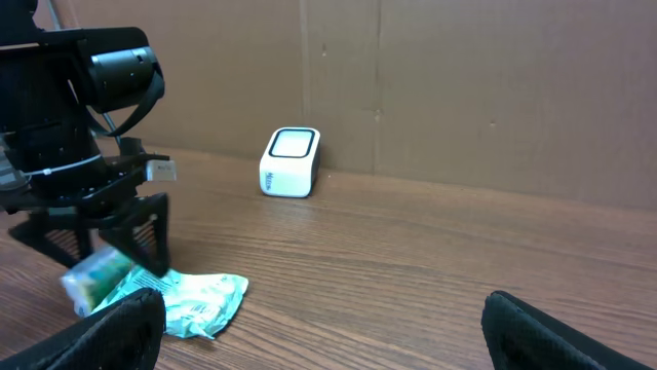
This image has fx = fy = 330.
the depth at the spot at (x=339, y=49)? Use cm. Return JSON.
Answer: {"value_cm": 58.8}
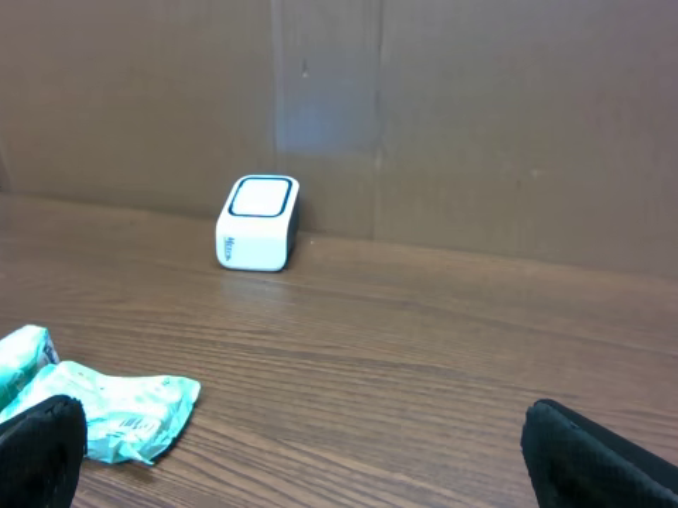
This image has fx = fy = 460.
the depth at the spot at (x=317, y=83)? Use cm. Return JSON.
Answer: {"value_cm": 59.9}
